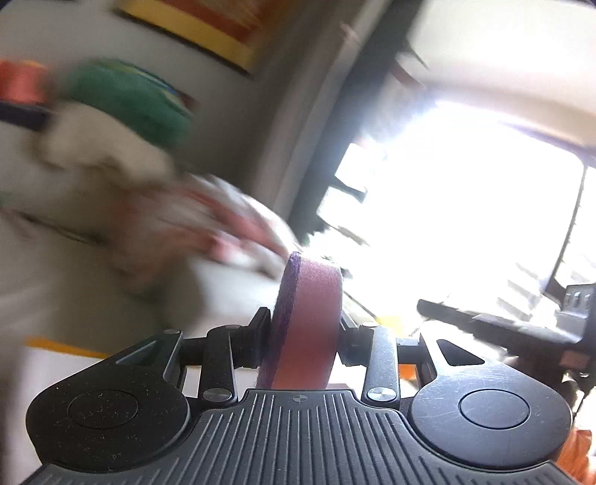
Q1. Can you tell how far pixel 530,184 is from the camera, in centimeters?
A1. 165.6

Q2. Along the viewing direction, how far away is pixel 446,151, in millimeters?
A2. 2286

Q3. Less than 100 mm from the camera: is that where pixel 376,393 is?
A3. Yes.

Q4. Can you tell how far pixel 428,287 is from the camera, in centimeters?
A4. 225.7

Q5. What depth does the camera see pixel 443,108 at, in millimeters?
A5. 2281

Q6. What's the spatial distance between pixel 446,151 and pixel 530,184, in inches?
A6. 35.2

